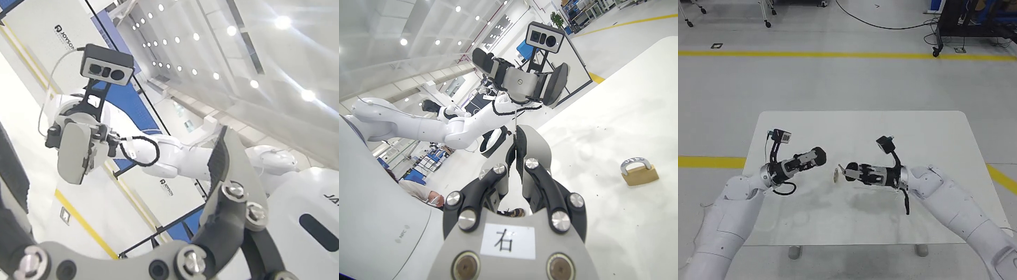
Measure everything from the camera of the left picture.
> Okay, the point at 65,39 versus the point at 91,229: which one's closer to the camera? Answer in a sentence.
Of the two, the point at 65,39 and the point at 91,229, the one nearest the camera is the point at 91,229.
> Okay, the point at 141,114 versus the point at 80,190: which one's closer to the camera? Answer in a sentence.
Of the two, the point at 141,114 and the point at 80,190, the one nearest the camera is the point at 80,190.
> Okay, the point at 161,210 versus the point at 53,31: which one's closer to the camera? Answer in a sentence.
Of the two, the point at 161,210 and the point at 53,31, the one nearest the camera is the point at 53,31.
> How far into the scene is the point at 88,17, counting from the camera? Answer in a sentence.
In this image, the depth of the point at 88,17 is roughly 8.8 ft.
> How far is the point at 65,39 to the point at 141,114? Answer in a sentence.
The straight-line distance between the point at 65,39 and the point at 141,114 is 5.2 ft.
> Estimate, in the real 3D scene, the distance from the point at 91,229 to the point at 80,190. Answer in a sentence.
A straight line from the point at 91,229 to the point at 80,190 would be 1.6 ft long.
